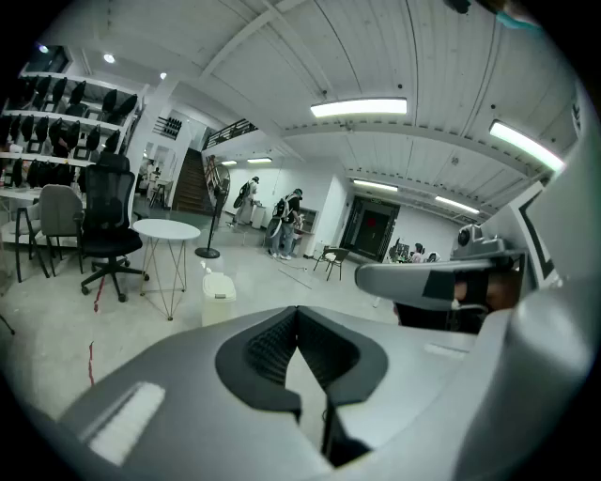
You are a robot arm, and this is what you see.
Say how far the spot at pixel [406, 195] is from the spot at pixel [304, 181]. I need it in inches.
132.6in.

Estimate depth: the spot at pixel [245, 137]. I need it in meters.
3.665m.

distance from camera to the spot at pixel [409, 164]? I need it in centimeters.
243.5cm.

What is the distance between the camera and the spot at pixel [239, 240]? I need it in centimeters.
304.9cm.

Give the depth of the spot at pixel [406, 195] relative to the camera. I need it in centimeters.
388.0cm.

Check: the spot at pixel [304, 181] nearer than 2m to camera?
No.

